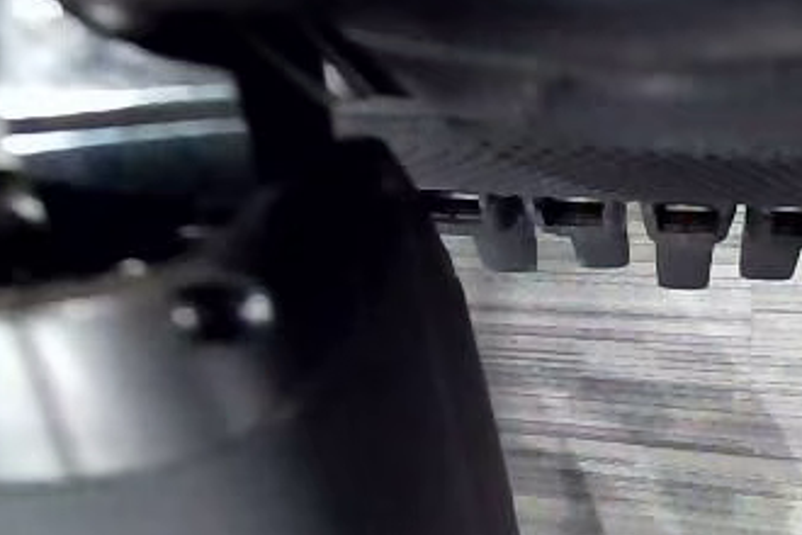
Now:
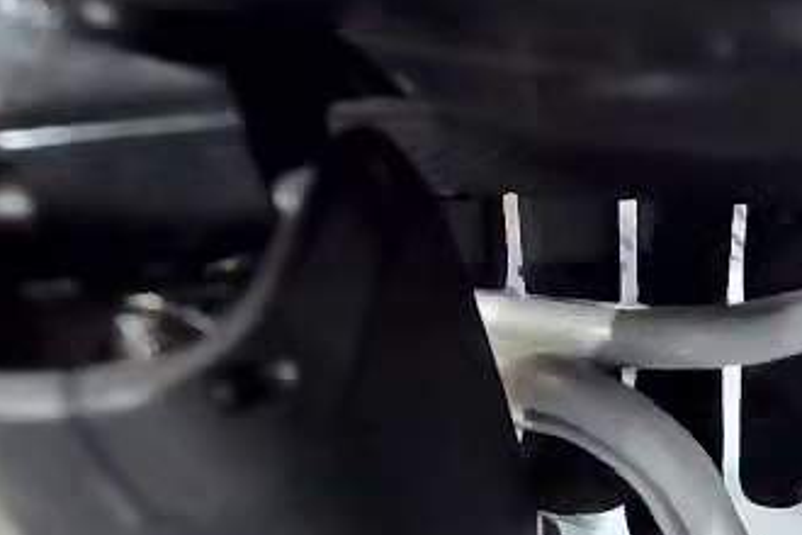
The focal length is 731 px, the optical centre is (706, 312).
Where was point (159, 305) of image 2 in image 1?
moved
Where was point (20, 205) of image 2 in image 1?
moved
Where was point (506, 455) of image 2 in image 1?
on the gripper
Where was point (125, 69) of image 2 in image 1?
moved
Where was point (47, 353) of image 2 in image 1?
on the gripper
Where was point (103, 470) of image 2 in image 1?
on the gripper
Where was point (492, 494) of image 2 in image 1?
on the gripper
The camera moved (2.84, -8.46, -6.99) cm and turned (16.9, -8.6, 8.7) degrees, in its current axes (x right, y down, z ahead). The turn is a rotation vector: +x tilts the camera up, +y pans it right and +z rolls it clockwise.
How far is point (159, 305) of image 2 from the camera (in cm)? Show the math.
Match in image 1: it moved, so can't triangulate
Depth ≈ 4.6 cm
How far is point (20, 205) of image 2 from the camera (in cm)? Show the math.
Match in image 1: it moved, so can't triangulate
Depth ≈ 4.4 cm
